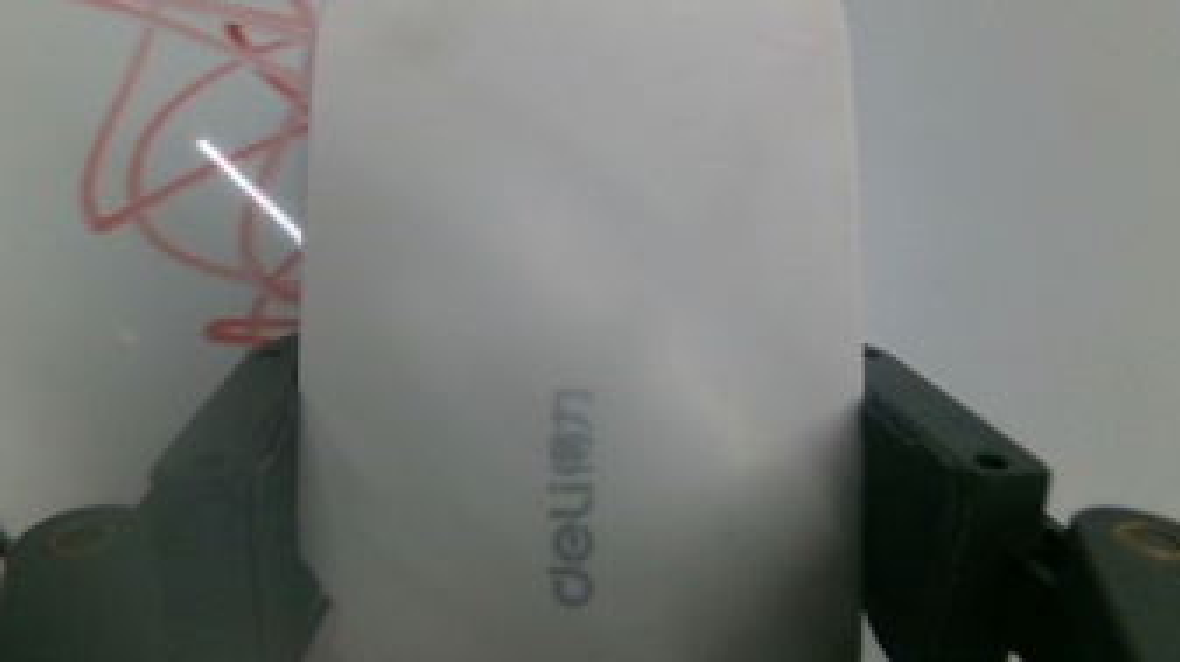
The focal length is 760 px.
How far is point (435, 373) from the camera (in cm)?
7.7
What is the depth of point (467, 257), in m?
0.077
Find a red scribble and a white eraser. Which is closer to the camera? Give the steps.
Red scribble: pixel (257, 36), depth ≈ 11.3 cm
White eraser: pixel (579, 327), depth ≈ 7.7 cm
Compare the depths: 7.7 < 11.3
Closer: white eraser
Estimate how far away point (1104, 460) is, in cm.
12.0
